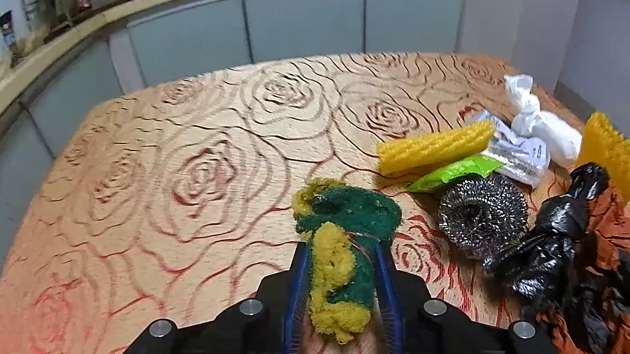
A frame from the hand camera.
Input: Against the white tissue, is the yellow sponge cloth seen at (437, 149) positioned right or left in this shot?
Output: Left.
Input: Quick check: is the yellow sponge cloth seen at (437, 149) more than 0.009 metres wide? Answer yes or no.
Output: Yes.
